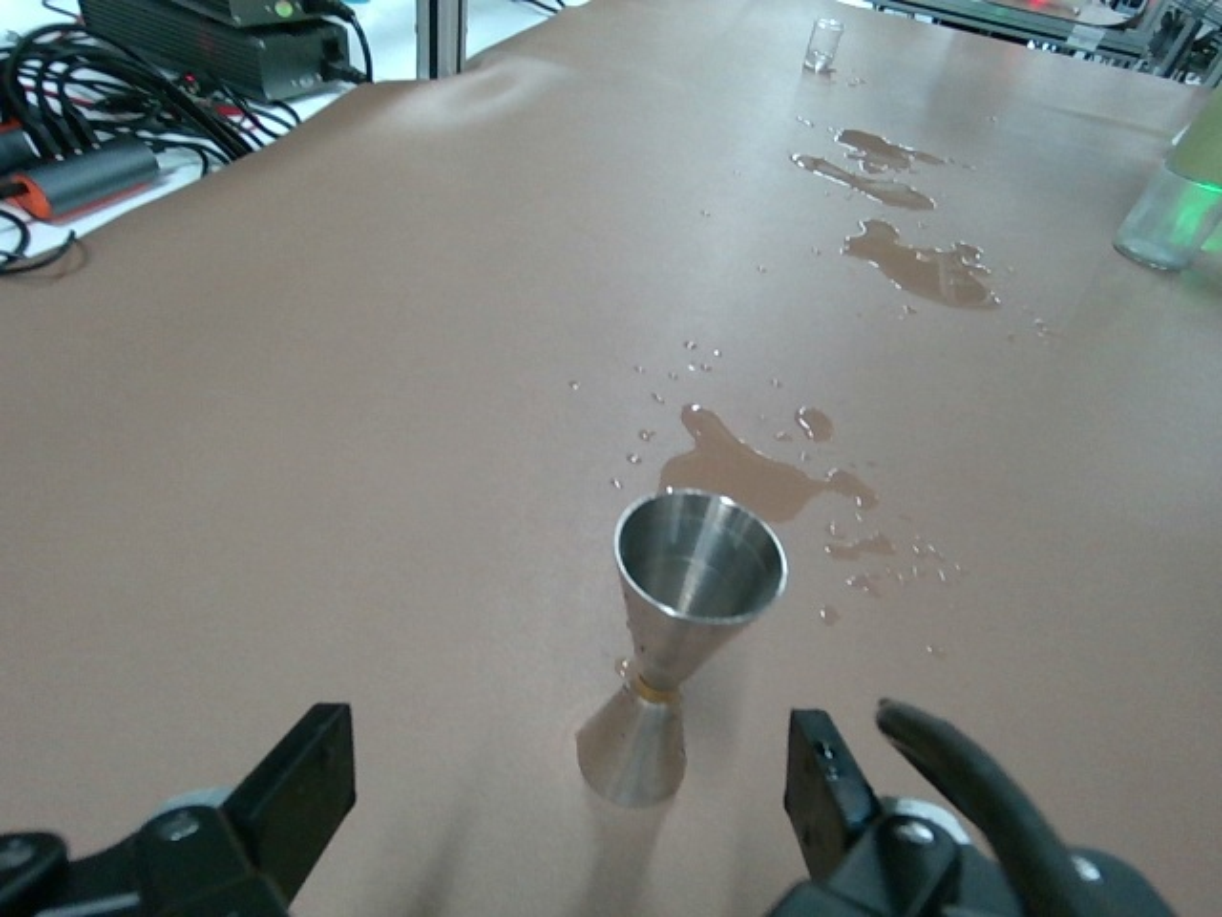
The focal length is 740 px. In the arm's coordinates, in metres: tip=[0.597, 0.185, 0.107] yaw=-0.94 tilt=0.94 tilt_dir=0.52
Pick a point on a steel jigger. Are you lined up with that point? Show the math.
Steel jigger: at (678, 661)
Going straight down, the gripper lands at: (540, 915)
Offset right in the picture ≈ 0.031 m
Offset up in the picture ≈ 0.039 m
Picture right, in the arm's axes = (cos(yaw), sin(yaw)) = (cos(-0.94), sin(-0.94)) = (0.590, -0.808)
Picture up, in the arm's axes = (-sin(yaw), cos(yaw)) = (0.808, 0.590)
Move = offset right * picture right + offset up * picture up = 0.031 * (0.590, -0.808) + 0.039 * (0.808, 0.590) = (0.050, -0.002) m
Target = tip + move = (0.597, 0.185) + (0.050, -0.002) = (0.647, 0.183) m
Length of the move = sqrt(0.050^2 + (-0.002)^2) = 0.050 m
Lined up (within 0.02 m)? 0.050 >= 0.02, so no
